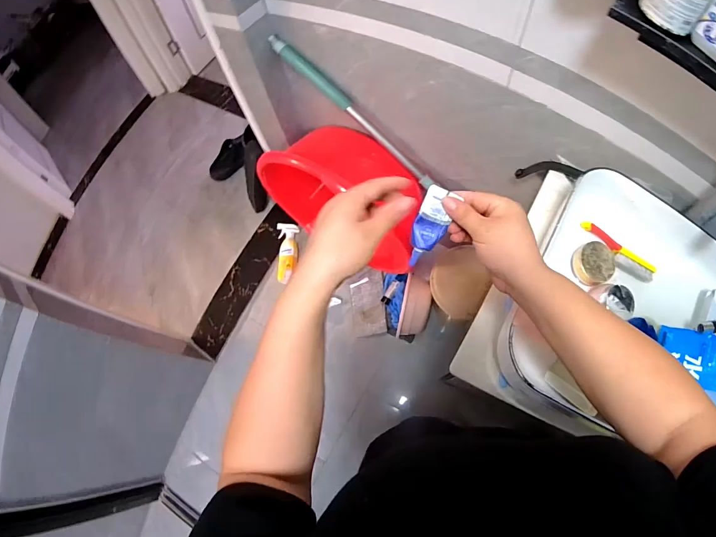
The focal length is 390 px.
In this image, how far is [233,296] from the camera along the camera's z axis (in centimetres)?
150.0

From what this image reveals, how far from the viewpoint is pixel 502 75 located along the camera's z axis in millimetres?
584

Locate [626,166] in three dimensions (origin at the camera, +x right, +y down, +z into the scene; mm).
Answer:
(495, -205, 582)

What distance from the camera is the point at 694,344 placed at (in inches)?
17.48

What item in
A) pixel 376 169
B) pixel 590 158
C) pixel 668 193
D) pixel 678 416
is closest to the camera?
pixel 678 416

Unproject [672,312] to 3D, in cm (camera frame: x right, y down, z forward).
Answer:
(54.8, 7.4, 51.0)

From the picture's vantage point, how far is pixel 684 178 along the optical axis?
1.576ft

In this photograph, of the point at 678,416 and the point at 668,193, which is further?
the point at 668,193

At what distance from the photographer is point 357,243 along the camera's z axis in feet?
1.109

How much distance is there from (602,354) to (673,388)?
7.0 centimetres

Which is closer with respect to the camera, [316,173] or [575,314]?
[575,314]

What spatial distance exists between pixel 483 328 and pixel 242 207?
1.280 meters

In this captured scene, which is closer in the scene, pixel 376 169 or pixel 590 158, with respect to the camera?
pixel 590 158

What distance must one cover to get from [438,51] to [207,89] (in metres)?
1.852

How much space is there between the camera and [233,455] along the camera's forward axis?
0.316m

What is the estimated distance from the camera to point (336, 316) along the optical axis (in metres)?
1.391

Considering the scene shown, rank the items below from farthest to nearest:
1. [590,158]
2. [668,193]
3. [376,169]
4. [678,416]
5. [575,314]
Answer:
1. [376,169]
2. [590,158]
3. [668,193]
4. [575,314]
5. [678,416]

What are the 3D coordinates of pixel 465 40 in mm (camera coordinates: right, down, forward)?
(164, -401, 568)

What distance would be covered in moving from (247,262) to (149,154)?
40.26 inches

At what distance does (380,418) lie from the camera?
1.325 m

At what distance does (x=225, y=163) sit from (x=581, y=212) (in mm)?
1476

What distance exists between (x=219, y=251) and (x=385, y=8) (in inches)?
49.50

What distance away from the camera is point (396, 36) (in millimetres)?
647
